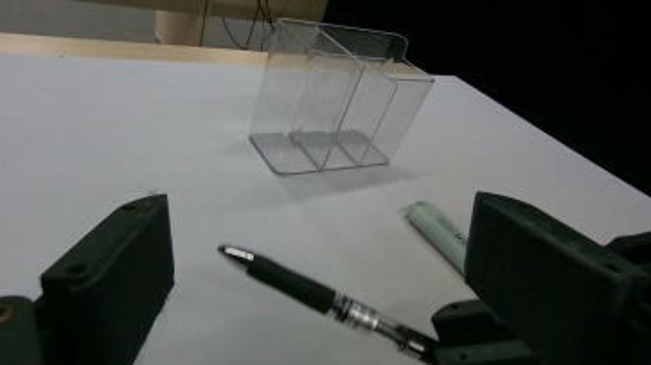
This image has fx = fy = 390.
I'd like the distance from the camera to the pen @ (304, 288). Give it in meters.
0.165
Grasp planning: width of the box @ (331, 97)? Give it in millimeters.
132
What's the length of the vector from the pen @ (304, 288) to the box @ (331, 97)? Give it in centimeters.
15.3
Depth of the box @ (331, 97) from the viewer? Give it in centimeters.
27.4
